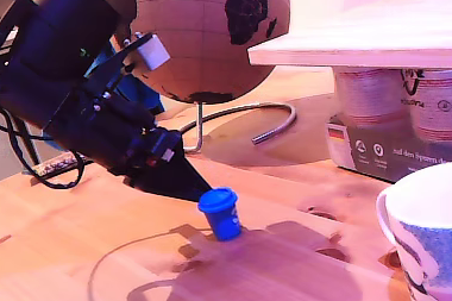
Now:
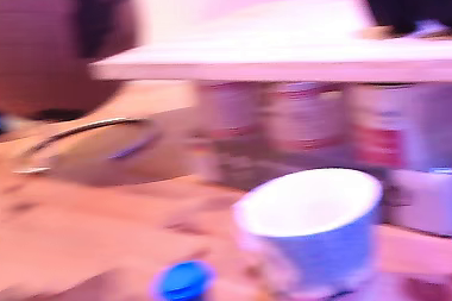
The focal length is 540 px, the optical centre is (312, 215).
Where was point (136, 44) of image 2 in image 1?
[286, 32]
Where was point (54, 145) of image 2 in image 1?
[201, 126]
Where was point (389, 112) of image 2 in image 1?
out of view
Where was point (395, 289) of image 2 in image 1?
out of view
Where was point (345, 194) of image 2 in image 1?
out of view
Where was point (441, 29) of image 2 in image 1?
out of view
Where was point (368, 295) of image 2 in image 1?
out of view
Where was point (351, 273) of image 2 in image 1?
out of view
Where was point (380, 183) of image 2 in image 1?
out of view
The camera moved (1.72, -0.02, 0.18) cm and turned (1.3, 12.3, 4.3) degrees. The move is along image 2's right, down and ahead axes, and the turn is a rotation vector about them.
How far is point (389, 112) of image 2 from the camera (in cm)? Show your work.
In image 1: out of view, so can't triangulate
Depth by eye ≈ 45.0 cm
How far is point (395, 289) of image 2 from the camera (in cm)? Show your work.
In image 1: out of view, so can't triangulate
Depth by eye ≈ 40.5 cm
